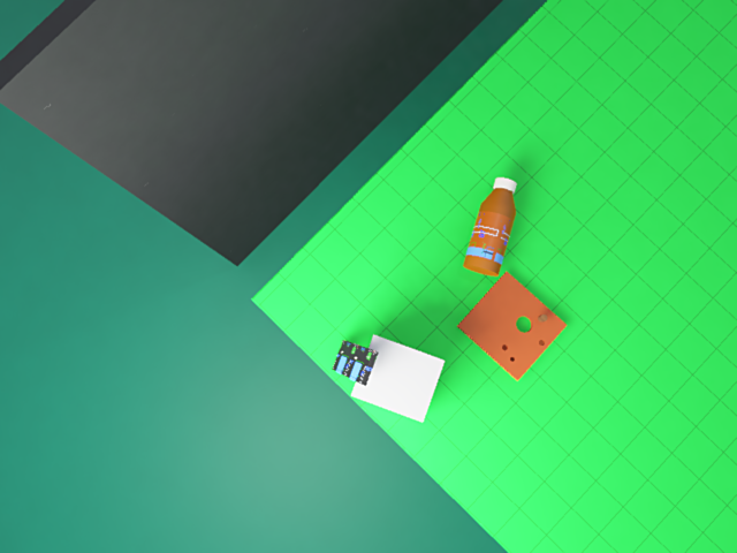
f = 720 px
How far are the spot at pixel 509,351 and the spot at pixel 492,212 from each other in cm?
19.7
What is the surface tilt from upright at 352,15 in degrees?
0
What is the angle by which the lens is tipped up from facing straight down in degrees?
6
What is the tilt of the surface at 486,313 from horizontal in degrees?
0
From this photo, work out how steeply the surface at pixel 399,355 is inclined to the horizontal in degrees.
0
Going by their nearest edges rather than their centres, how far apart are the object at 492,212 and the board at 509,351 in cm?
0.9
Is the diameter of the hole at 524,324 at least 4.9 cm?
no
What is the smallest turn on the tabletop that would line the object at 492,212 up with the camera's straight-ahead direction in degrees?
17
